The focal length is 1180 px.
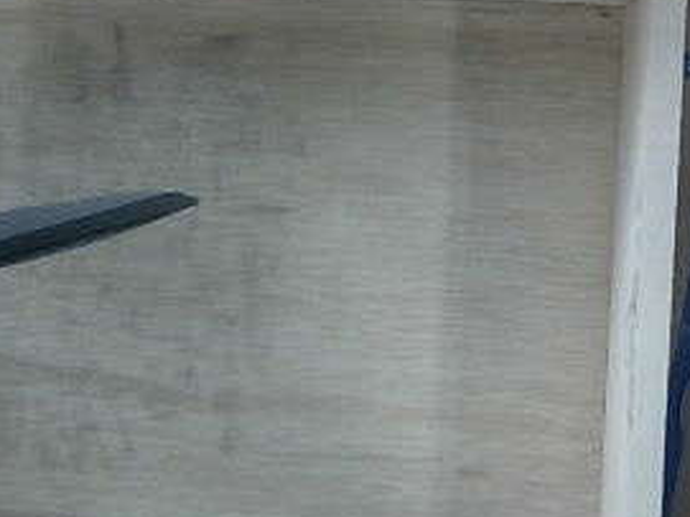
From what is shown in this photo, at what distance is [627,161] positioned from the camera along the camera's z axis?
0.311 metres

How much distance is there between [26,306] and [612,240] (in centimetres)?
16.8

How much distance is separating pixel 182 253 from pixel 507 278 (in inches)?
3.66

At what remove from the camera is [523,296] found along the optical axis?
1.102 ft

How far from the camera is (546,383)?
0.338m

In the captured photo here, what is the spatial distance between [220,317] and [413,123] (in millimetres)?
78

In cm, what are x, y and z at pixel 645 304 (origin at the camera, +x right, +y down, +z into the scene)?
(7.6, 1.2, 29.4)

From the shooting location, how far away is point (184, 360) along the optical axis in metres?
0.351

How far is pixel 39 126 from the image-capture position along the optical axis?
0.350 meters

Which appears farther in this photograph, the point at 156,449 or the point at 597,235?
the point at 156,449

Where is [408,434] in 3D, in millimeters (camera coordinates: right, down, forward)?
(19, 50, 345)

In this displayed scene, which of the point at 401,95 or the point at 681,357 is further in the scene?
the point at 681,357

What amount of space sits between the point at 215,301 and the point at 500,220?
8.4 centimetres

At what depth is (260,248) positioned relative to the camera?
1.129 ft

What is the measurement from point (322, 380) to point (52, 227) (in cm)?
9.2

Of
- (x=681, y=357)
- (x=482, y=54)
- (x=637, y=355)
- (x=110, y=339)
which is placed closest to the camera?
(x=637, y=355)

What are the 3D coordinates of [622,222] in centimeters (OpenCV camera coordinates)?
(7.6, -0.9, 31.8)

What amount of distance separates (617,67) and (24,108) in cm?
16.9

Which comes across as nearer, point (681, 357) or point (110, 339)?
point (110, 339)

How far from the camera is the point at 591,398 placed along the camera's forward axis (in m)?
0.338

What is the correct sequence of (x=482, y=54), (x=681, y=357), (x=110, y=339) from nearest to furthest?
(x=482, y=54), (x=110, y=339), (x=681, y=357)

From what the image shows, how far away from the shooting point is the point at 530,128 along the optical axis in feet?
1.081

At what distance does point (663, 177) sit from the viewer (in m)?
0.289
